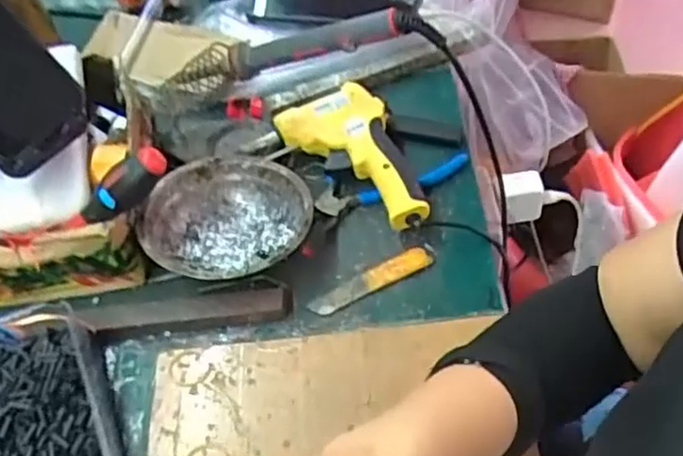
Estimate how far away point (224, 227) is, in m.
0.52
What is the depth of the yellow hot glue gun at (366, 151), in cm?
57.5
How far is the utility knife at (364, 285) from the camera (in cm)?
53.5
